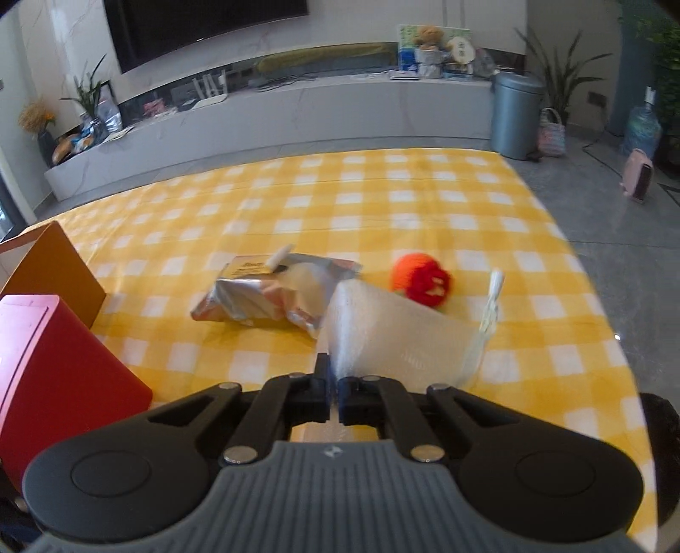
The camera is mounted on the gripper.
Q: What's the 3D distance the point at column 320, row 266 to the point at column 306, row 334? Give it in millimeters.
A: about 54 millimeters
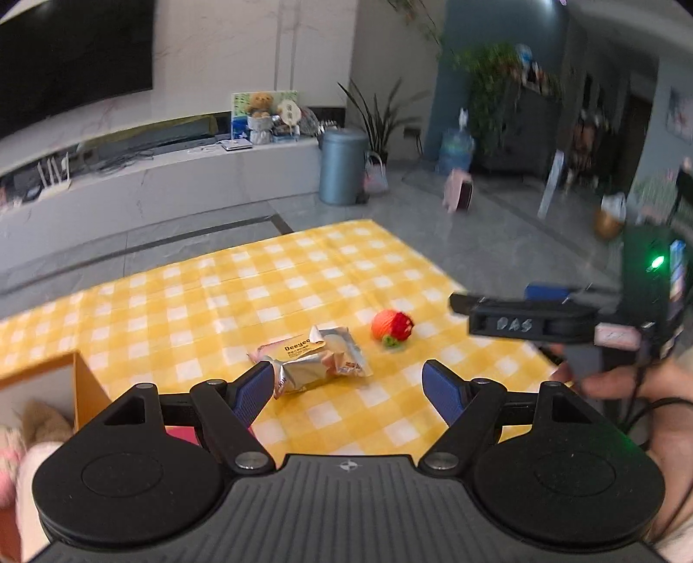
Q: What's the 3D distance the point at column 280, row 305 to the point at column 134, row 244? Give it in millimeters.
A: about 1267 millimeters
